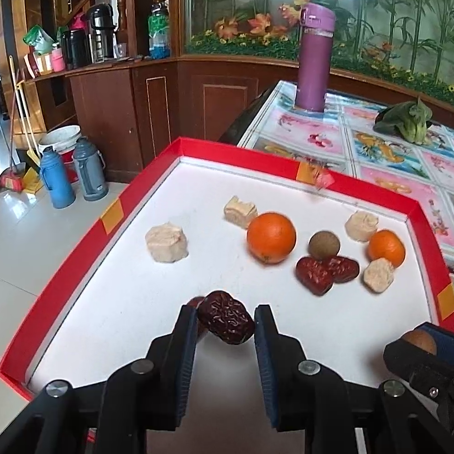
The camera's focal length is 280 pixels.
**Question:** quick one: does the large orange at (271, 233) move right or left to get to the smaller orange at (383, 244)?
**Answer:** Right.

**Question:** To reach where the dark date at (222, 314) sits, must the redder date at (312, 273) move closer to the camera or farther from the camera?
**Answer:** Closer.

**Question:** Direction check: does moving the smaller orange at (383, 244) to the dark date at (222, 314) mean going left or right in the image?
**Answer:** Left.

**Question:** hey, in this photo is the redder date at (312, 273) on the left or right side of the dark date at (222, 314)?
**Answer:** Right.

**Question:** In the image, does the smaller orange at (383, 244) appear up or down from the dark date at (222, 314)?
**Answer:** Up.

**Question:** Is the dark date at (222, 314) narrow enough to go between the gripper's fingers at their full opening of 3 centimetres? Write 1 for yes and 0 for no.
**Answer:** 1

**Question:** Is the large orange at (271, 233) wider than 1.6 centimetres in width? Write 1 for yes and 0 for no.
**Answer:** 1

